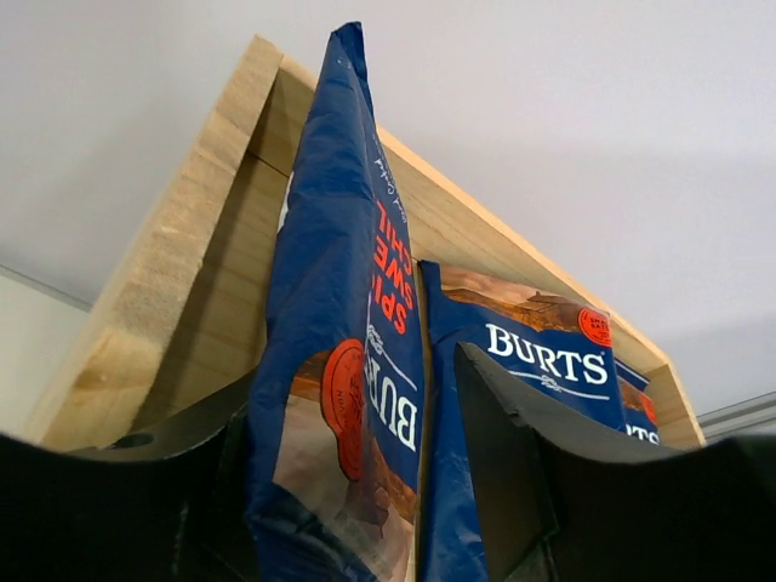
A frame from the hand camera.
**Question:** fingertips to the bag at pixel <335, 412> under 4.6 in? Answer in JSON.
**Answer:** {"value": true}

